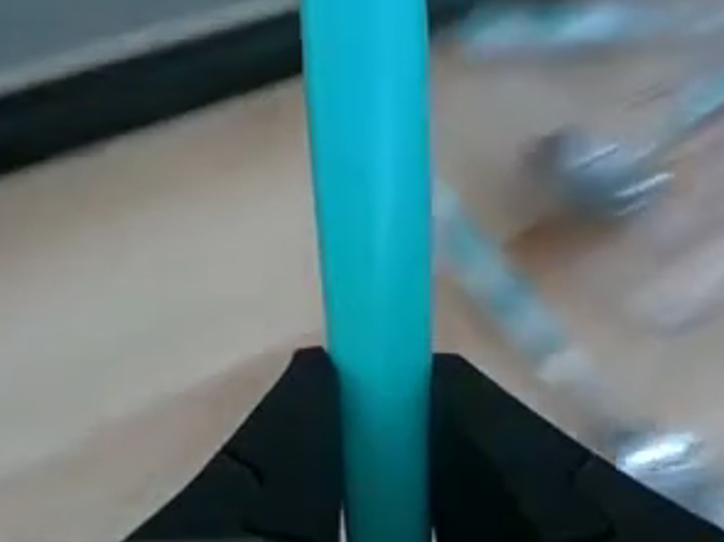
Estimate depth: the spot at pixel (182, 150). I need it in m.
=> 0.263
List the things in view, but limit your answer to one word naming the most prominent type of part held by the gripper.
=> Handle
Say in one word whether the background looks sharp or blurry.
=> Blurry
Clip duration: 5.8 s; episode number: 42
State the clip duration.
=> 5.8 seconds
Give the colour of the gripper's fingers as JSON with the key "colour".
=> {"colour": "black"}
Looking at this photo, what's the depth of the teal handle at (362, 148)? I need it in m.
=> 0.087
Now determine: the spot at pixel (77, 199) or the spot at pixel (501, 427), which is farther from the camera?
=> spot at pixel (77, 199)
Pick the farther one: the spot at pixel (472, 160) or the spot at pixel (300, 437).
=> spot at pixel (472, 160)
